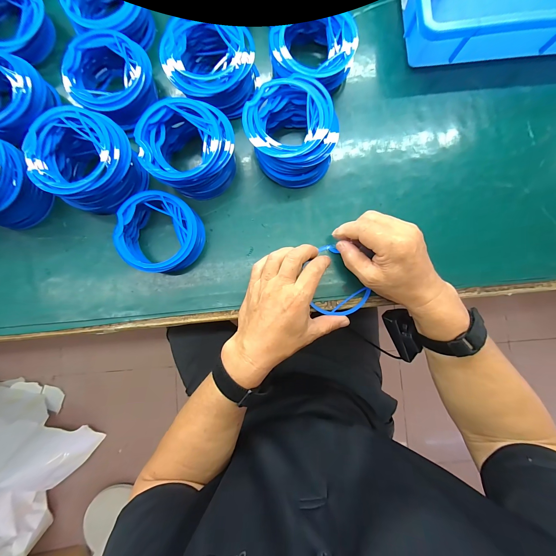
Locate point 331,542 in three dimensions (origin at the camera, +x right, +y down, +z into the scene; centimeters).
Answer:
(4.0, 20.1, 18.4)

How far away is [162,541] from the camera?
0.690 ft

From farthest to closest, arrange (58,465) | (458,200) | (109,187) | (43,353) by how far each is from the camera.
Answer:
(43,353) → (58,465) → (458,200) → (109,187)

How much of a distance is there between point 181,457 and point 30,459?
1.110m

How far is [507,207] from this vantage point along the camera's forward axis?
329mm

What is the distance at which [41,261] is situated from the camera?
32.7 cm

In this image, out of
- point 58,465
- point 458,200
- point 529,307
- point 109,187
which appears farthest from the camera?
point 529,307

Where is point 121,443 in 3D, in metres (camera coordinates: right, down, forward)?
(-0.688, 0.724, 1.061)

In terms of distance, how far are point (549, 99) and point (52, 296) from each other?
2.396 ft

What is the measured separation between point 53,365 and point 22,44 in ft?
3.934

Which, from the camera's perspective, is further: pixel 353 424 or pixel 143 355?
pixel 143 355

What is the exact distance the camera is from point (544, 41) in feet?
1.020

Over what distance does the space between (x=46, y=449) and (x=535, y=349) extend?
224.5 cm

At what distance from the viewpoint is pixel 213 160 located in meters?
0.286

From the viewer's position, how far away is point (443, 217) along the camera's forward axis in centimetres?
33.4

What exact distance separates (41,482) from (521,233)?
1587mm

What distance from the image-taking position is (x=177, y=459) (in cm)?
27.6

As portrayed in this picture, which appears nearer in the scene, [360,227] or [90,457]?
[360,227]

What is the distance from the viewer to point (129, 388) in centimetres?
106.7

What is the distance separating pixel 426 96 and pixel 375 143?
9.9 cm

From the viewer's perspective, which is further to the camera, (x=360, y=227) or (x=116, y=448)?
(x=116, y=448)

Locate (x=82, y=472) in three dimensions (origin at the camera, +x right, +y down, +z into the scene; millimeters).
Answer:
(-825, 822, 1022)

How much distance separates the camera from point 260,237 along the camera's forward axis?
328 millimetres
